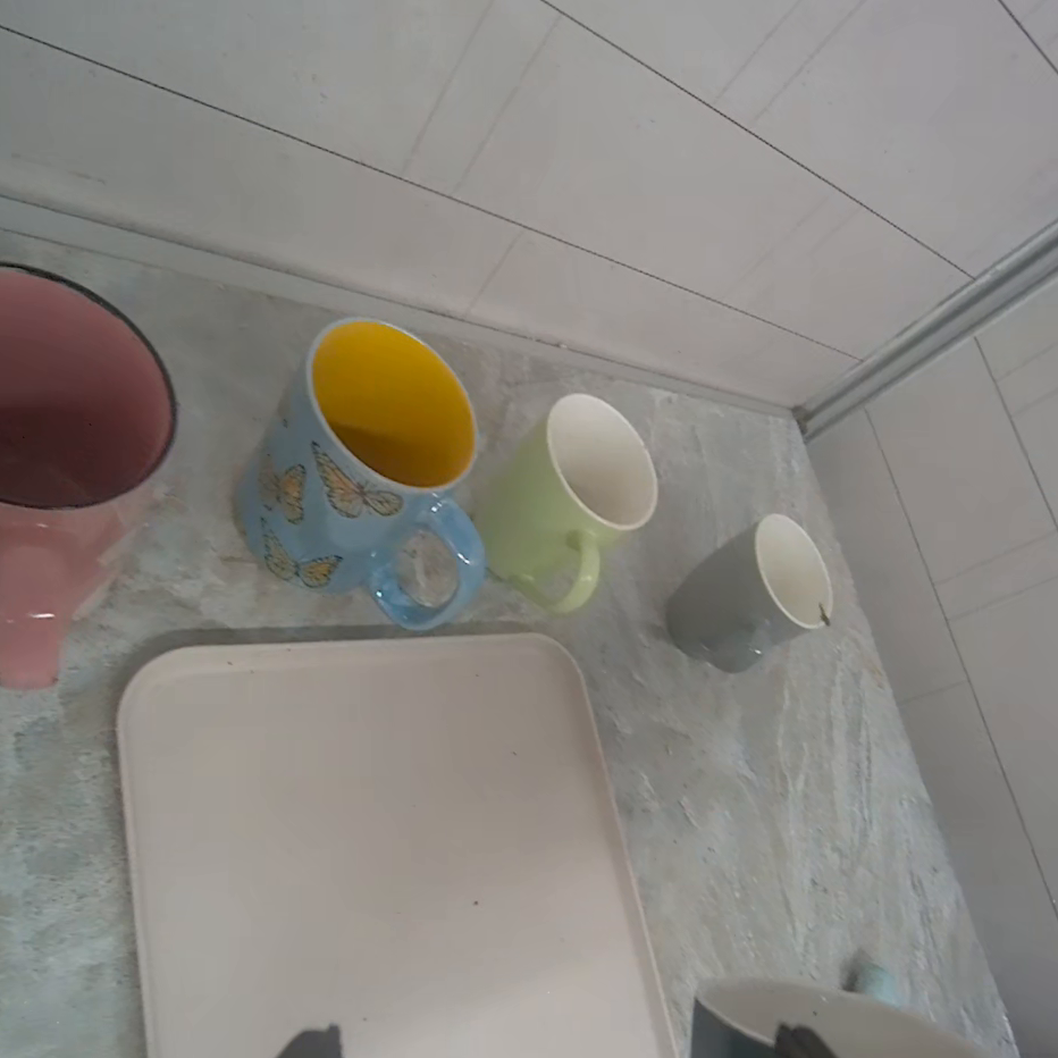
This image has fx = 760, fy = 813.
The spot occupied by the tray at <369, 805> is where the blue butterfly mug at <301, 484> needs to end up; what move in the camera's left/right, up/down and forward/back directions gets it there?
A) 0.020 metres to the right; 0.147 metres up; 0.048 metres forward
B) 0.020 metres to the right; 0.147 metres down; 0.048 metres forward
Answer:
B)
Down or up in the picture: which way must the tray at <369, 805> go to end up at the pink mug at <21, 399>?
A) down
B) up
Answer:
B)
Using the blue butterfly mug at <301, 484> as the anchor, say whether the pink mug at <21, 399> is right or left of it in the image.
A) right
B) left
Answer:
B)
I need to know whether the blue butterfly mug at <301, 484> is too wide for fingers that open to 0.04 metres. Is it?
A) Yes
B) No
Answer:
A)
